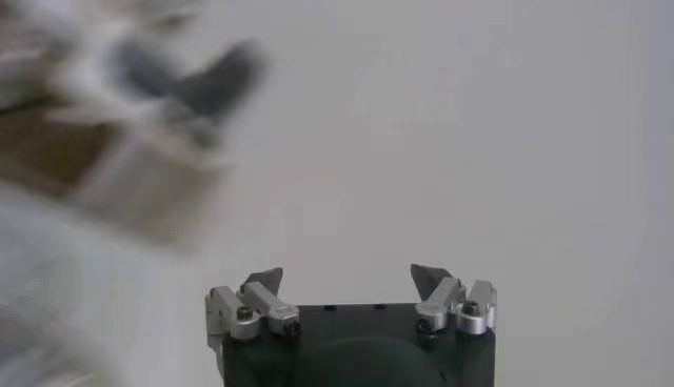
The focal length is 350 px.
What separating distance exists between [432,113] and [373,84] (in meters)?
0.110

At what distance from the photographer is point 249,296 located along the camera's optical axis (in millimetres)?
173

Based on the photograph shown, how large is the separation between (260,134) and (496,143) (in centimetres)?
36.0

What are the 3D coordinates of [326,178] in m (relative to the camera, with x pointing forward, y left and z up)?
(0.547, 0.020, 0.034)

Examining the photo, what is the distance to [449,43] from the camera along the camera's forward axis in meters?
0.503

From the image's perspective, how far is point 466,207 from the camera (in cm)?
43.5

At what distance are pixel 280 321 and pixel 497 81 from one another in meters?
0.424

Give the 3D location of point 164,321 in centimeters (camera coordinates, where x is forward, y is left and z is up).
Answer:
(54.5, 27.6, -19.2)

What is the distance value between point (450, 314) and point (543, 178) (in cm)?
31.6

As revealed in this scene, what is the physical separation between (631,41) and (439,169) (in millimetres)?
260

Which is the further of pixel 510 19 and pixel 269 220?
pixel 269 220

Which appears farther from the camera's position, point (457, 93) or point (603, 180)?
point (457, 93)

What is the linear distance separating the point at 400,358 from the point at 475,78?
432 millimetres

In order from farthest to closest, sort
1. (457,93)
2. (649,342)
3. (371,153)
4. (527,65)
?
1. (371,153)
2. (457,93)
3. (527,65)
4. (649,342)

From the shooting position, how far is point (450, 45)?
501 millimetres

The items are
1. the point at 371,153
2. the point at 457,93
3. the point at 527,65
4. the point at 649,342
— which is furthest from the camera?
the point at 371,153

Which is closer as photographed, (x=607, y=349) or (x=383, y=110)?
(x=607, y=349)

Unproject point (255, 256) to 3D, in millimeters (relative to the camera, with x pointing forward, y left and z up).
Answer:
(561, 136, -91)

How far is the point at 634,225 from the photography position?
1.209ft

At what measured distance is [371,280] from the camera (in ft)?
1.540

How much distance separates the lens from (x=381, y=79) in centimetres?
54.0

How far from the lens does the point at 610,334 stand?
1.167ft

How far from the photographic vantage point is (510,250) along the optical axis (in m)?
0.405
